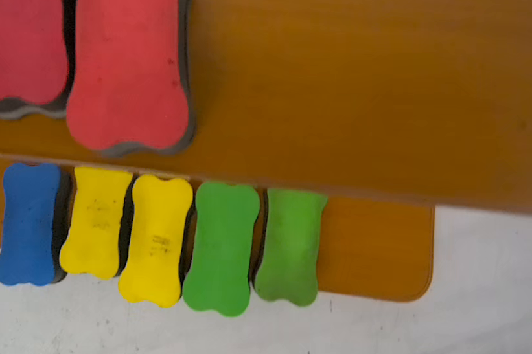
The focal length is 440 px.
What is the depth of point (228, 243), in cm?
25.6
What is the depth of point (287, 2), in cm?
15.6
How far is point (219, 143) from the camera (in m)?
0.15
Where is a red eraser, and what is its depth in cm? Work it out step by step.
Pixel: (129, 105)
Endpoints: (76, 36), (186, 34)
Apparent span = √((186 − 76)² + (36 − 34)²) = 110 px
Real span ≈ 3.5 cm
Depth = focal length × real span ÷ apparent span = 440 × 3.5 ÷ 110 = 14.0 cm
